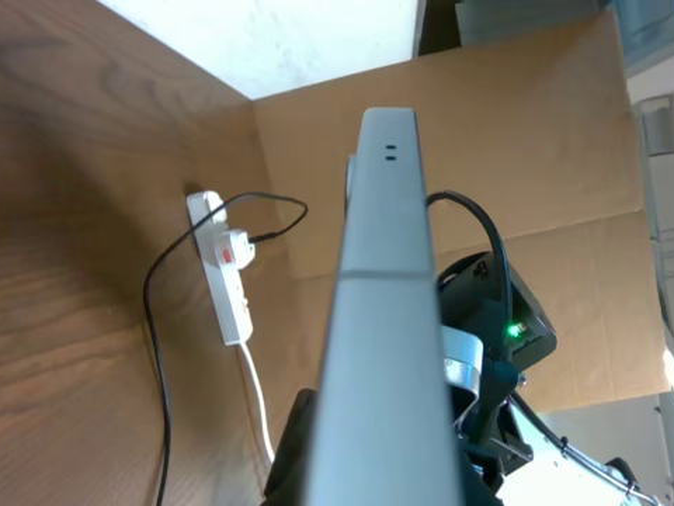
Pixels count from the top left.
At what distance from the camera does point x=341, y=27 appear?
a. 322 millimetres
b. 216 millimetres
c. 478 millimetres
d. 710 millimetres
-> d.
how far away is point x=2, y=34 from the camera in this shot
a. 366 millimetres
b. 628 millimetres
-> a.
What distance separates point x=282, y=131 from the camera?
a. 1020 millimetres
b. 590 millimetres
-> a.
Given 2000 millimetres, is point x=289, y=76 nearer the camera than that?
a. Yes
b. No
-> a.
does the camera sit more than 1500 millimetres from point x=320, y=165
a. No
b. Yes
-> a.
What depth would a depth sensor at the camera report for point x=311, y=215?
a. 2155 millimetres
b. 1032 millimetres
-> b.
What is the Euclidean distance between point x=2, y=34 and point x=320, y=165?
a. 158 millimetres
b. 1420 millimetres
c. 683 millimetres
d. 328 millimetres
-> c.
